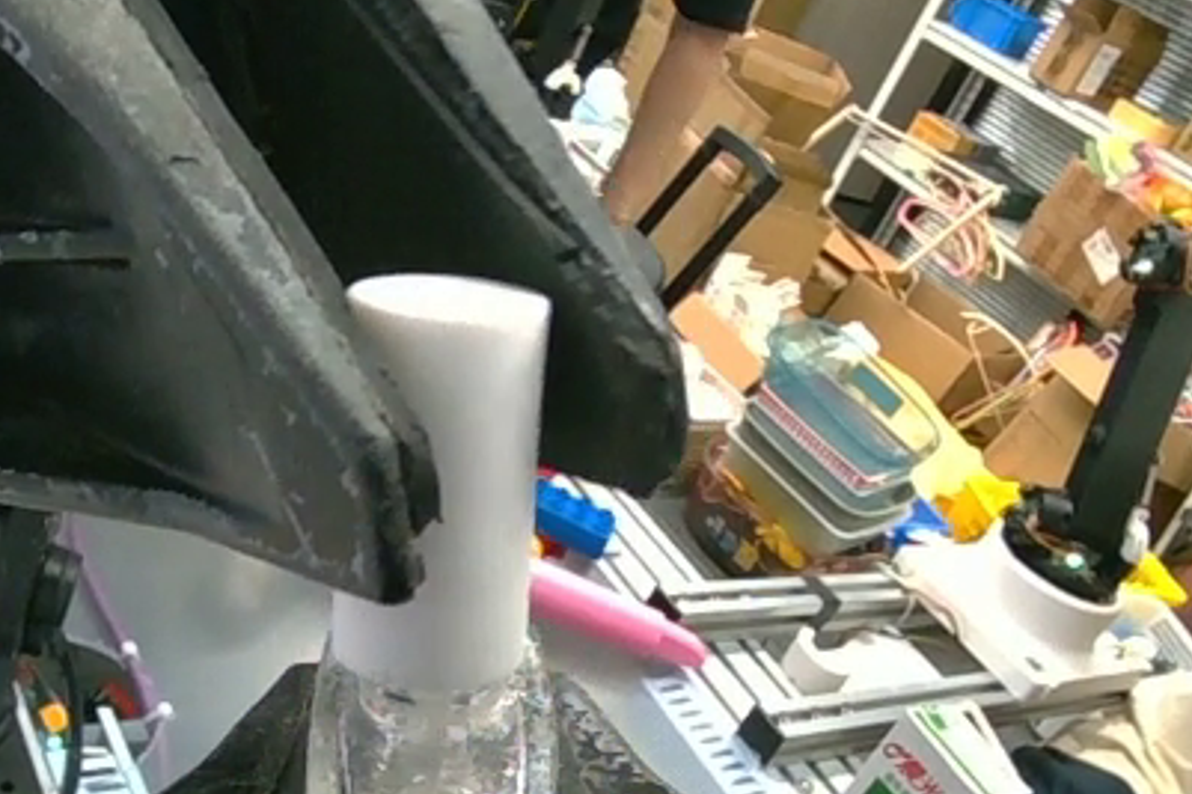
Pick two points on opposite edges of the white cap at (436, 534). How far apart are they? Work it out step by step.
Actual size ≈ 3.4 cm
Edges: (428, 692), (450, 279)
Size in the image = √((450 − 428)² + (692 − 279)²) = 414 px
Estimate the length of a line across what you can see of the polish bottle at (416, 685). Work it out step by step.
Actual size ≈ 2.0 cm
Edges: (319, 685), (545, 685)
Size in the image = 545 − 319 = 226 px
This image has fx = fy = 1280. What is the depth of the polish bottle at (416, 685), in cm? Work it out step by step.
Distance = focal length × actual size / size in the image = 1280 × 2.0 / 226 = 11.3 cm
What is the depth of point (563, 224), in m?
0.101
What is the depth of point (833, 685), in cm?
86.1
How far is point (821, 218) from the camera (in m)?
3.309
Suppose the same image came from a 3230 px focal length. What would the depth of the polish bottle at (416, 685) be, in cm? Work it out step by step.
Distance = focal length × actual size / size in the image = 3230 × 2.0 / 226 = 28.6 cm
